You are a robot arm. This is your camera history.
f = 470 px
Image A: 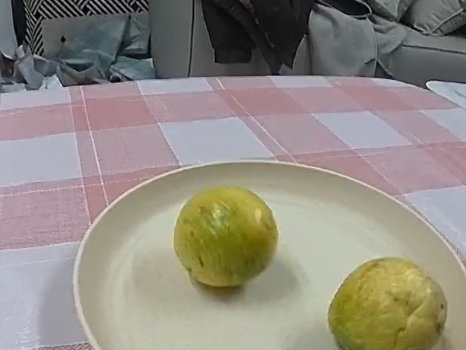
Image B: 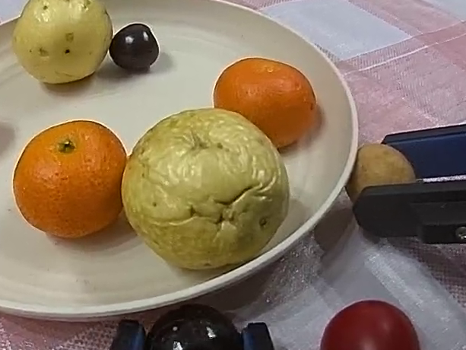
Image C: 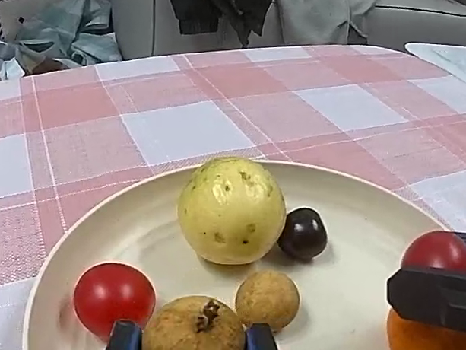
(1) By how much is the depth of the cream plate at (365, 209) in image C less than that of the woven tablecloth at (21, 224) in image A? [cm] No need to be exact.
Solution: 4 centimeters
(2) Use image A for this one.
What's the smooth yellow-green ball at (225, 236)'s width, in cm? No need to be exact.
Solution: Approximately 5 centimeters
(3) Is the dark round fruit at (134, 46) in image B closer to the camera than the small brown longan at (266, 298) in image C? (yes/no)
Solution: No
